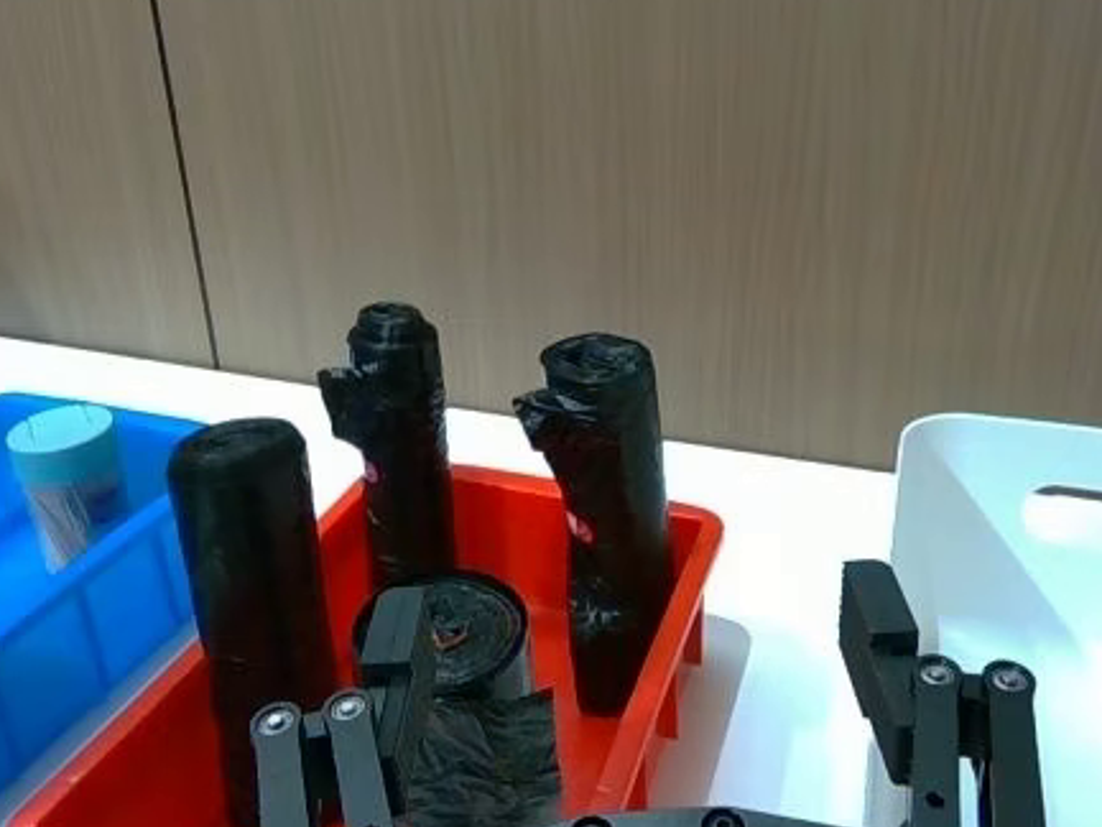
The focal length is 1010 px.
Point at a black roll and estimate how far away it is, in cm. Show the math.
Pixel: (241, 478)
Edge pixels: (200, 634), (326, 617)
Size in pixels = √((326 − 200)² + (634 − 617)²) = 127 px
Physical size ≈ 4.2 cm
Distance = focal length × physical size ÷ size in pixels = 1010 × 4.2 ÷ 127 = 33.4 cm
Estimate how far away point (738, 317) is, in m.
0.622
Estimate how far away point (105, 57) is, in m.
0.689
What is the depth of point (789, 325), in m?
0.614
